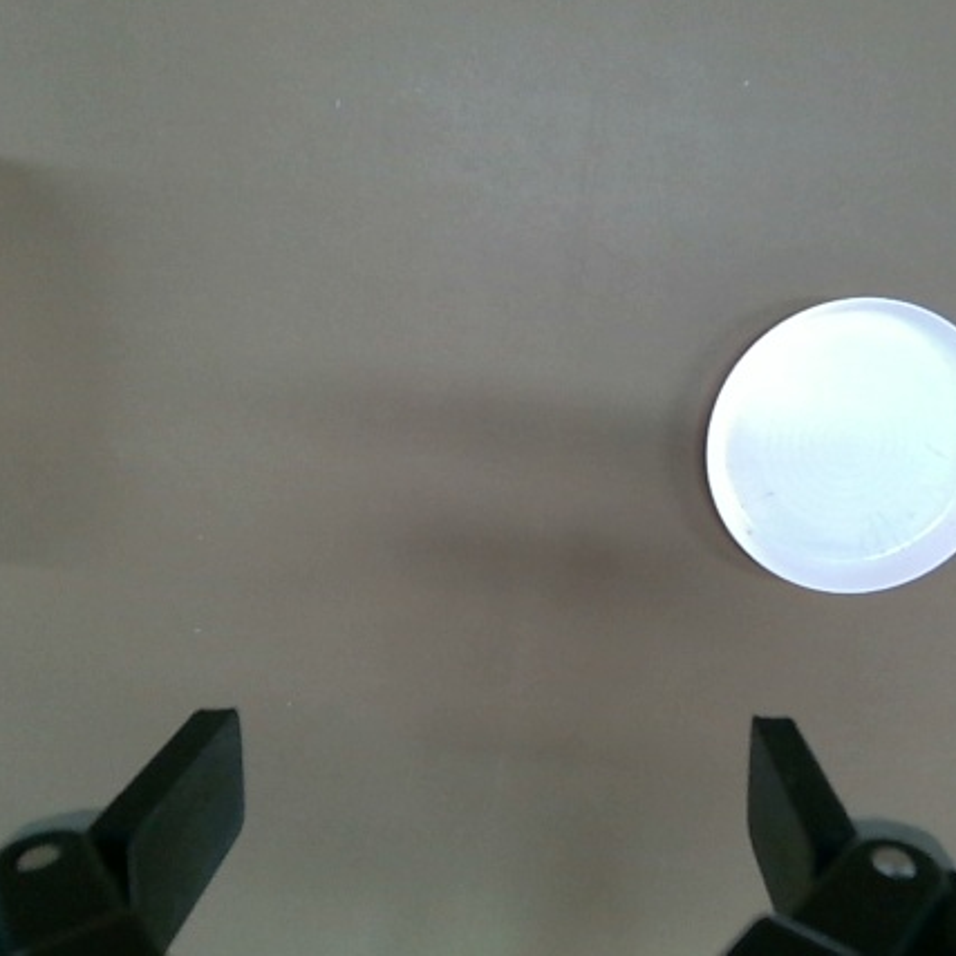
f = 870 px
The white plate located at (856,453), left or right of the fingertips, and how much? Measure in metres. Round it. right by 0.20 m
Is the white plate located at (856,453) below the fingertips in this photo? no
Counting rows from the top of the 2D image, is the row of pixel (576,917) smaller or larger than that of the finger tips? larger
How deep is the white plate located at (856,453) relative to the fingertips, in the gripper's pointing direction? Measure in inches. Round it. 15 in
